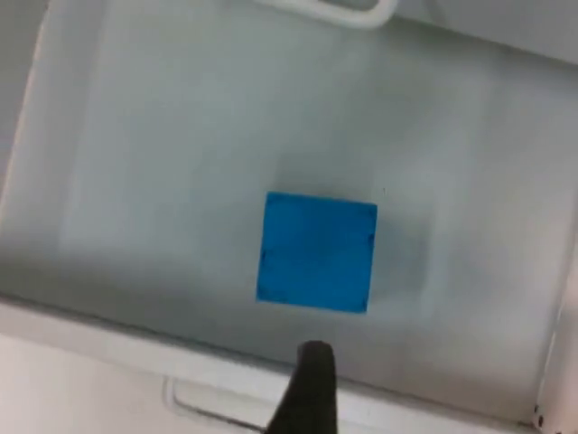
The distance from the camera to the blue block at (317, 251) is 250 millimeters.
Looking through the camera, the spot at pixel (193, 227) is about 314 millimeters away.
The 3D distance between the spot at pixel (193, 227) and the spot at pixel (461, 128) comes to 161 millimeters.
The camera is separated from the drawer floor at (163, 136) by 322 millimeters.
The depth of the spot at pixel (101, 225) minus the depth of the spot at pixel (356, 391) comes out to 54 millimeters.
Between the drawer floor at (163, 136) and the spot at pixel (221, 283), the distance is 93 millimeters.
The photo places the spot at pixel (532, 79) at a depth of 296 millimeters.
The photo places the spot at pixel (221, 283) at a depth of 308 millimeters.
